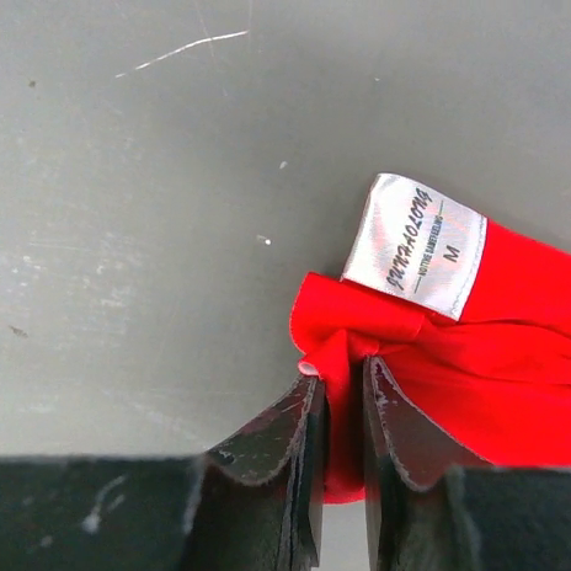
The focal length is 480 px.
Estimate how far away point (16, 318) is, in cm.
12.5
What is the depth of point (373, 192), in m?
0.135
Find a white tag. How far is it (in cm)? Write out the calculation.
Location: (420, 243)
Edges: (362, 223), (477, 266)
Apparent size = √((477 - 362)² + (266 - 223)²) = 123 px
Physical size ≈ 3.6 cm
Depth = focal length × physical size / apparent size = 480 × 3.6 / 123 = 14.0 cm
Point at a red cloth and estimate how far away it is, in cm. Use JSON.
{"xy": [556, 372], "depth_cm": 15.6}
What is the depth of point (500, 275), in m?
0.145
